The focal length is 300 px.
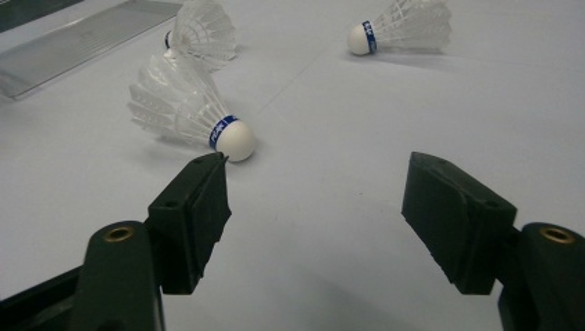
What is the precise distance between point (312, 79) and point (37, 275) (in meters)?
0.224

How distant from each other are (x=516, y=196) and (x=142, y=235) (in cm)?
17.6

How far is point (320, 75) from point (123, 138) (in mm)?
168

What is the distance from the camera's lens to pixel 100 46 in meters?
0.367

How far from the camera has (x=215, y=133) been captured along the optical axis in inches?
7.10

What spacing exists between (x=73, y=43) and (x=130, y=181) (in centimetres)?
30.8

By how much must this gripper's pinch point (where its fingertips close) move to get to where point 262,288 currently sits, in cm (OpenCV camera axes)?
(-2.2, 5.0, 2.4)

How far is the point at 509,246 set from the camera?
0.066 m

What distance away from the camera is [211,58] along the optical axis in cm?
30.7

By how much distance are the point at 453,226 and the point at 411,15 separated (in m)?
0.224

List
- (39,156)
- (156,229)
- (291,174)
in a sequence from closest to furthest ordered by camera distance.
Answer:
(156,229) → (291,174) → (39,156)

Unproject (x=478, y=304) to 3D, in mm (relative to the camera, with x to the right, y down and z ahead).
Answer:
(76, 57, 122)

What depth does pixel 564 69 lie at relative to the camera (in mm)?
230

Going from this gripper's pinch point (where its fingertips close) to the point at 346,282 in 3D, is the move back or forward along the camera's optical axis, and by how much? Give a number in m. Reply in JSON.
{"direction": "forward", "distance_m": 0.022}

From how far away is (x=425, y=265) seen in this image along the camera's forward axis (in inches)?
5.34

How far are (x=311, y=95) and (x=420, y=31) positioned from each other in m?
0.106

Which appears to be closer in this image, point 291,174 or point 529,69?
point 291,174

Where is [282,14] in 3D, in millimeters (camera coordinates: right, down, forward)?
(-12, -189, 374)

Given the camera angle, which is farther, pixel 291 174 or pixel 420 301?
pixel 291 174

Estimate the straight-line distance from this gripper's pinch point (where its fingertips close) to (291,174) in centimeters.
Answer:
7.1

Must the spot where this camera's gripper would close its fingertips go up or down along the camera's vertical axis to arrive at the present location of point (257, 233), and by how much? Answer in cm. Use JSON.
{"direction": "down", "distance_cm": 2.9}

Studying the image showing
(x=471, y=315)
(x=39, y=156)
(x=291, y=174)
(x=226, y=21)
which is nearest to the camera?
(x=471, y=315)

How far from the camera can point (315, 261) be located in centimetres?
14.3

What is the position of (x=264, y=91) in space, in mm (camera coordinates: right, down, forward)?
(-23, -62, 253)

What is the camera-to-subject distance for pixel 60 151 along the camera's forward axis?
22.7 cm

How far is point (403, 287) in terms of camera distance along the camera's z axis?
130 millimetres

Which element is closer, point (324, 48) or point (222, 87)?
point (222, 87)
